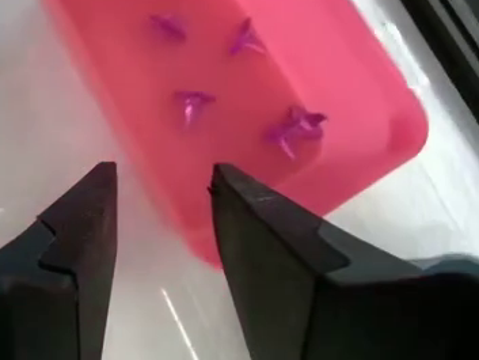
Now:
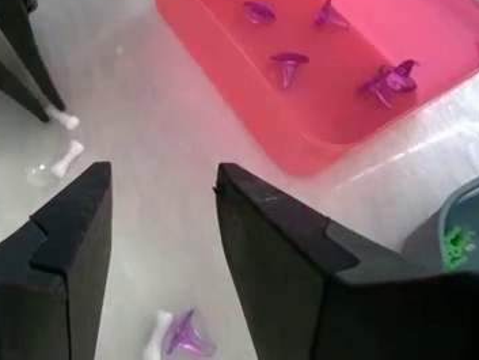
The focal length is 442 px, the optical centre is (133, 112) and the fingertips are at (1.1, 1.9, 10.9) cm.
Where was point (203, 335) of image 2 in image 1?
out of view
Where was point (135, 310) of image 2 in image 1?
out of view
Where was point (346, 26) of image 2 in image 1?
[263, 53]
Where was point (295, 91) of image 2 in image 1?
[194, 133]
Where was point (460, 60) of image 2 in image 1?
[372, 130]
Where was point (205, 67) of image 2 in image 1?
[96, 95]
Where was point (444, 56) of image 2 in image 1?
[358, 119]
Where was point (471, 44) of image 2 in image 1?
[386, 119]
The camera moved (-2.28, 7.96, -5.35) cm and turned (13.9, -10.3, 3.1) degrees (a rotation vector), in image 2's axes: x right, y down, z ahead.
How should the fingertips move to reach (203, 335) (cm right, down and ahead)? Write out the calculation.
Same point in image 1: out of view, so can't triangulate
Estimated depth ≈ 22.1 cm
Right of the camera ≈ 3.5 cm
Down from the camera ≈ 11.3 cm
From the fingertips = (right, down, depth) − fingertips = (3.5, 11.3, 22.1) − (1.1, 1.9, 10.9) = (2.4, 9.4, 11.2) cm
Would the fingertips close on that exact spot? no
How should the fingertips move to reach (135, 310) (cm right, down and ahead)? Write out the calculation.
Same point in image 1: out of view, so can't triangulate
Estimated depth ≈ 22.9 cm
Right of the camera = (x − centre x) × depth / focal length = (135 − 133) × 22.9 / 442 = 0.1 cm
Down from the camera = (y − centre y) × depth / focal length = (310 − 112) × 22.9 / 442 = 10.3 cm
From the fingertips = (right, down, depth) − fingertips = (0.1, 10.3, 22.9) − (1.1, 1.9, 10.9) = (-1.0, 8.4, 12.0) cm
Would the fingertips close on that exact spot? no
